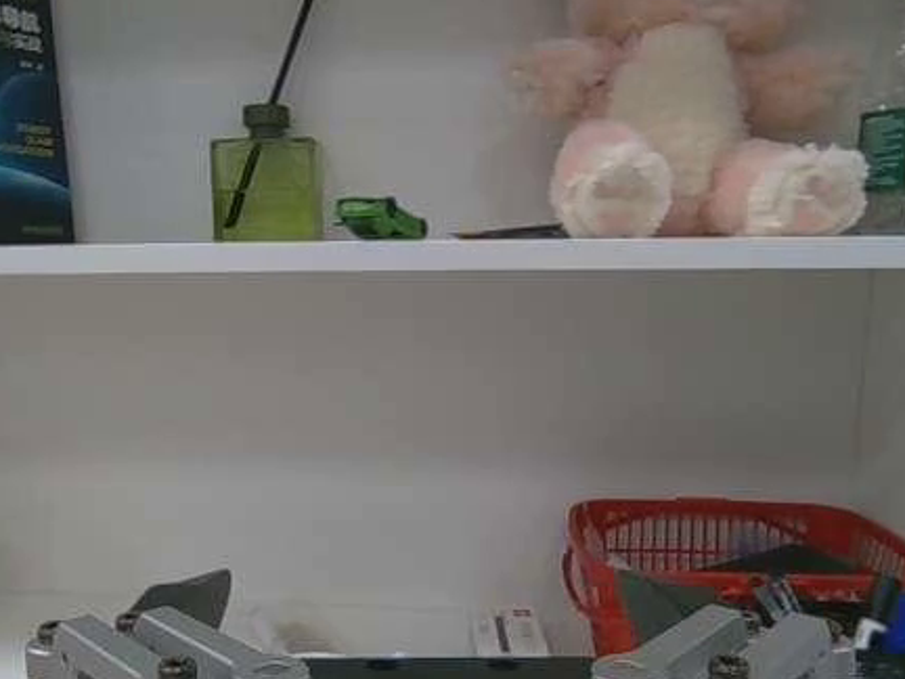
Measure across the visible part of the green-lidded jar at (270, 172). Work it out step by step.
True size ~ 9.3 cm
Edges: (212, 172), (319, 172)
Apparent size = 319 - 212 = 107 px
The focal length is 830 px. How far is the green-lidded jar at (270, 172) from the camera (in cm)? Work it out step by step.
Distance = focal length * true size / apparent size = 830 * 9.3 / 107 = 72.1 cm
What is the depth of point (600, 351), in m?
0.732
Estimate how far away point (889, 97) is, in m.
0.550
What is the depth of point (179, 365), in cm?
77.8
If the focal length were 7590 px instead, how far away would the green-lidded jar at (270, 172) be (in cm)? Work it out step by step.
Distance = focal length * true size / apparent size = 7590 * 9.3 / 107 = 659.7 cm
